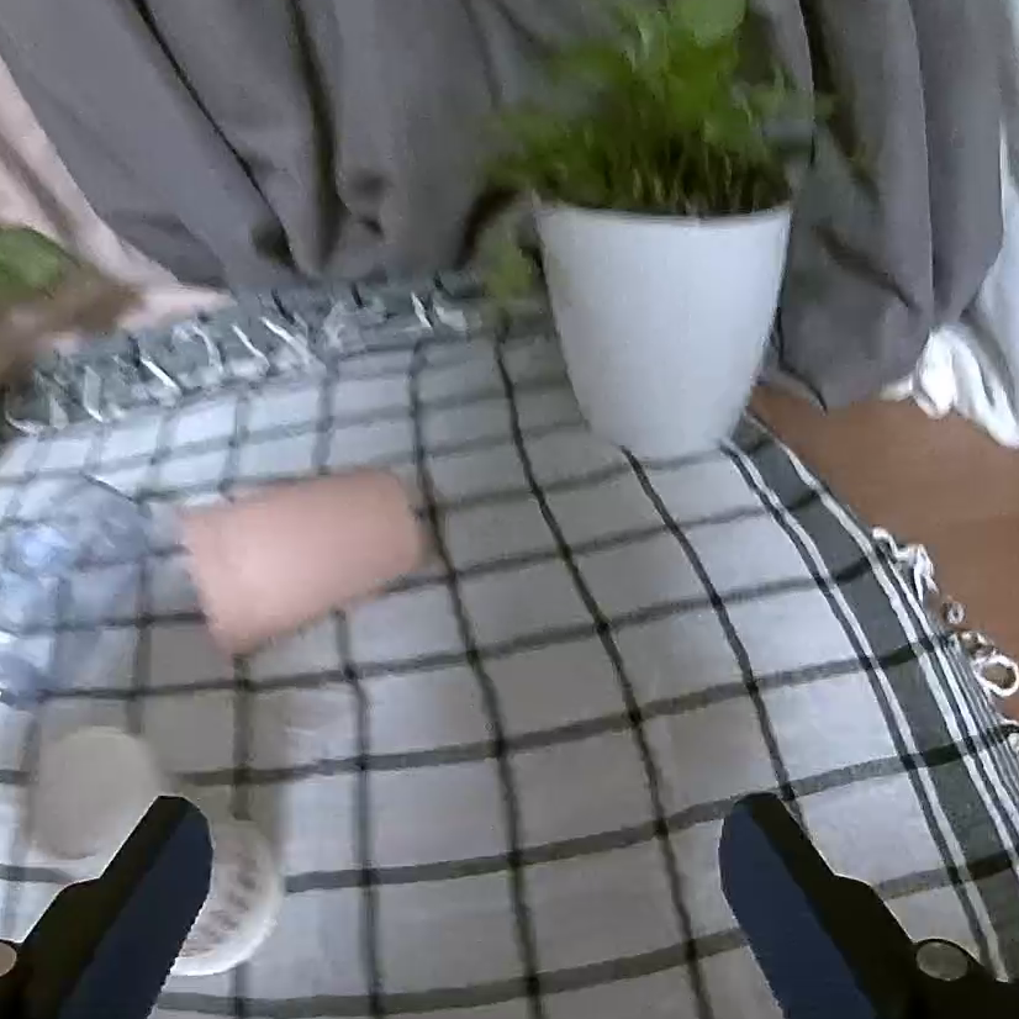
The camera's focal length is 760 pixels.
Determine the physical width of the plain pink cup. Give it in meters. About 0.064 m.
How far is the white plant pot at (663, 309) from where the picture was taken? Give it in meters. About 0.362 m.
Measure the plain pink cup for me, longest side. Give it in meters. About 0.111 m.
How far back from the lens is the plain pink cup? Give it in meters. About 0.344 m.
